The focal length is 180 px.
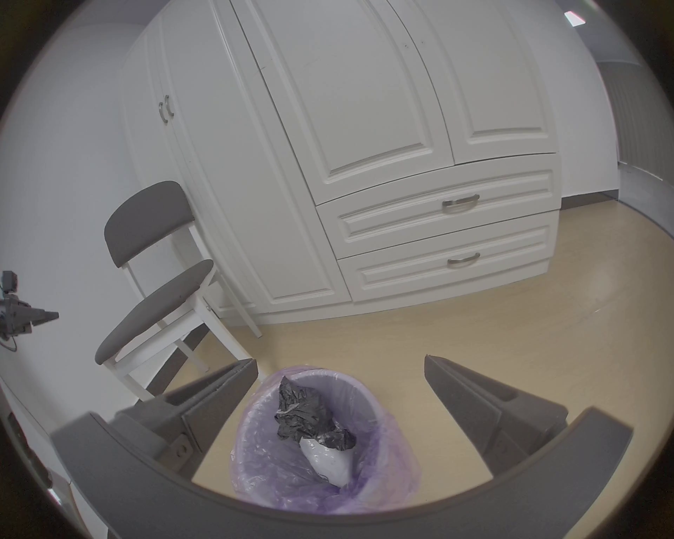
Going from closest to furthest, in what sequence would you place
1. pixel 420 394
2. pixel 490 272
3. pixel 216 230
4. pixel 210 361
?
pixel 420 394 → pixel 490 272 → pixel 216 230 → pixel 210 361

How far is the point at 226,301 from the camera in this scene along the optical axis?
32.77 inches

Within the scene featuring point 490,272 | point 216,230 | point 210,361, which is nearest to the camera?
point 490,272

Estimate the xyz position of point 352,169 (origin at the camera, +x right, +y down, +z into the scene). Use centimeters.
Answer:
(4.2, -26.5, 44.1)

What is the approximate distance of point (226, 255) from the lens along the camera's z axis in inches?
26.50

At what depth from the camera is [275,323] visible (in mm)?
850

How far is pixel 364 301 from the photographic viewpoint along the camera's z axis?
26.57 inches

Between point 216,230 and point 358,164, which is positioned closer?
point 358,164

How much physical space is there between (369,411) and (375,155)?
52.5cm

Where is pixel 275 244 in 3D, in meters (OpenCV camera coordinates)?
(-0.209, -0.091, 0.603)

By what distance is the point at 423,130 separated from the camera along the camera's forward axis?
1.160 feet

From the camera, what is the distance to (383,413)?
192mm

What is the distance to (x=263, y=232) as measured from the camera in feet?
1.93

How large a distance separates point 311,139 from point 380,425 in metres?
0.59

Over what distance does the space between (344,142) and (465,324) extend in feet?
2.08

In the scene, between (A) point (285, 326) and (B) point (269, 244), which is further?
(A) point (285, 326)

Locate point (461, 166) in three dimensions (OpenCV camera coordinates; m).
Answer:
(0.321, -0.268, 0.375)

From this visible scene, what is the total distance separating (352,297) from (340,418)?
0.45 metres

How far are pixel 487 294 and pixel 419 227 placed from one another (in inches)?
14.84

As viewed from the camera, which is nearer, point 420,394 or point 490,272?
point 420,394

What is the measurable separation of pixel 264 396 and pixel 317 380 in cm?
10.2

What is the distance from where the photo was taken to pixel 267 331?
0.83 metres

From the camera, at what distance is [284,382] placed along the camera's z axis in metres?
0.28
